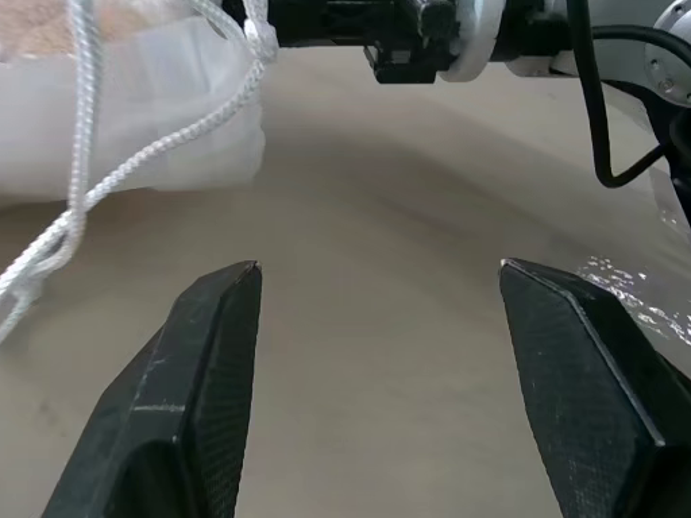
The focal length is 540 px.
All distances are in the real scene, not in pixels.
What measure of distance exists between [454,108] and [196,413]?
34.0cm

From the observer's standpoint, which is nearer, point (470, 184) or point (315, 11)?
point (315, 11)

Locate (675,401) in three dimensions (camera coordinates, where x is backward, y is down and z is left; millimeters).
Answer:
(-62, 17, -38)

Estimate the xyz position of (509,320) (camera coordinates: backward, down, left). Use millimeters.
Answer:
(-100, 11, -31)

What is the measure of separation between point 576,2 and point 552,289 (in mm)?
149

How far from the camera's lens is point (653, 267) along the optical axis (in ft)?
0.928

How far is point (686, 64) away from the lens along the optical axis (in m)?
0.210

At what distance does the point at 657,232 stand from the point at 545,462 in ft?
0.922

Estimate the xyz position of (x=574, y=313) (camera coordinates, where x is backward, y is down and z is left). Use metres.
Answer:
(-0.073, 0.007, -0.031)

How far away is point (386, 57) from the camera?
195mm

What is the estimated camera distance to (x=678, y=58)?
0.211 m

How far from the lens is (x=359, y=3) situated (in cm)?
18.3

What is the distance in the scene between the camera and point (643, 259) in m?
0.286

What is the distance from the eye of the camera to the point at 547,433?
8.3 centimetres

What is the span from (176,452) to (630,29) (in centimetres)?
23.1

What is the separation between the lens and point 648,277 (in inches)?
10.82

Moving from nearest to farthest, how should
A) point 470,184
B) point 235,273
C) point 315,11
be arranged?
point 235,273
point 315,11
point 470,184

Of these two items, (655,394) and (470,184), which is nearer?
(655,394)

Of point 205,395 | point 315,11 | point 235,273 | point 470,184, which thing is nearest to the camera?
point 205,395

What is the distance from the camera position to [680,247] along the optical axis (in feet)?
1.019

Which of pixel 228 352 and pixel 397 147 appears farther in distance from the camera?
pixel 397 147

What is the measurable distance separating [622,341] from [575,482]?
0.021m
